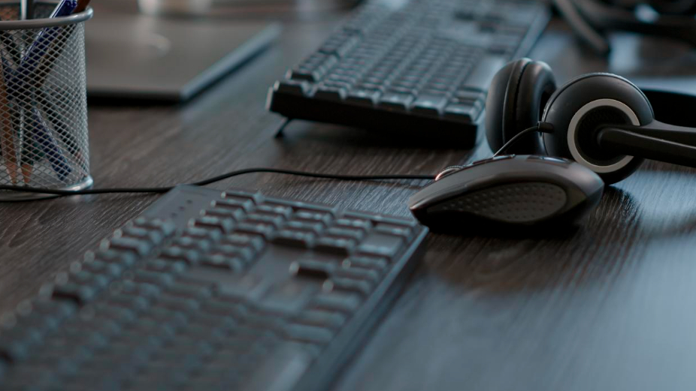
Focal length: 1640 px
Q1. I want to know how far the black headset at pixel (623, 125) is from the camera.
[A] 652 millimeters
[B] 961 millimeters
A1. B

